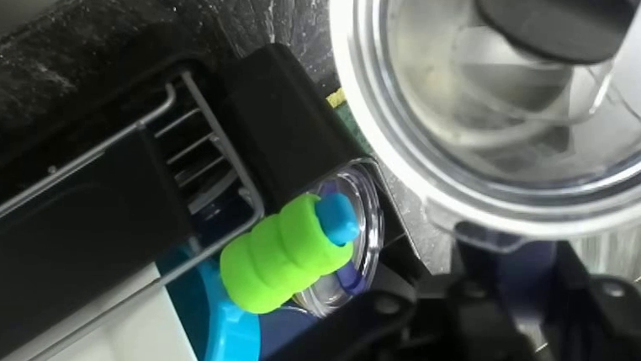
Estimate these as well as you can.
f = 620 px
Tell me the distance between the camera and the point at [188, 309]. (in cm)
29.5 cm

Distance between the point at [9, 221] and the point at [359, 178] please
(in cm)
18.8 cm

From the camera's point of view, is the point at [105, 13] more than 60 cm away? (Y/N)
N

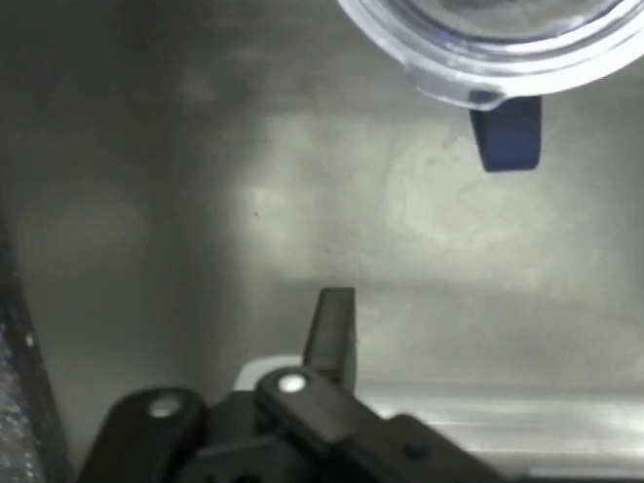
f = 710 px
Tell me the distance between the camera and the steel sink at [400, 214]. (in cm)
28.8 cm

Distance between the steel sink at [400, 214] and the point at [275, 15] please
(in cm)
9.0 cm

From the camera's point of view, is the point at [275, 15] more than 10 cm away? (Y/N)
Y

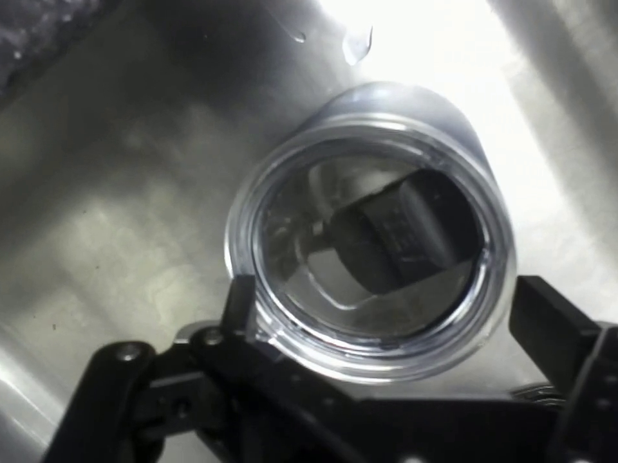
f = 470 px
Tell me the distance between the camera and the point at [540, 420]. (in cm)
9.0 cm

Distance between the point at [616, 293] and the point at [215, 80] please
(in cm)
25.0 cm

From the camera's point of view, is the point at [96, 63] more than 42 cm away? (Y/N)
N

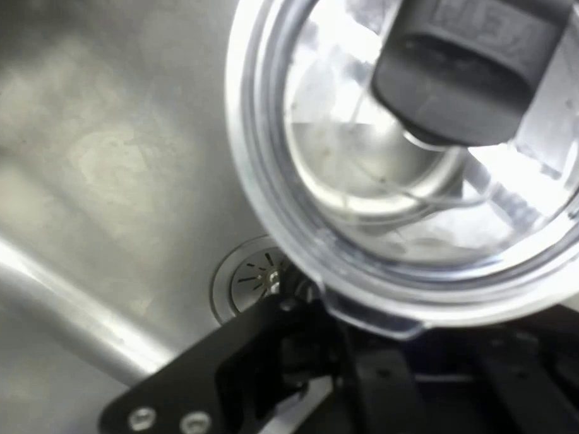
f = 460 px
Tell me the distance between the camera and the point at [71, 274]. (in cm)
36.4 cm

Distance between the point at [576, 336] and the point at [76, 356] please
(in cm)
36.6 cm

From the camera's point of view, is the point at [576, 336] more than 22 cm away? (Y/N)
N

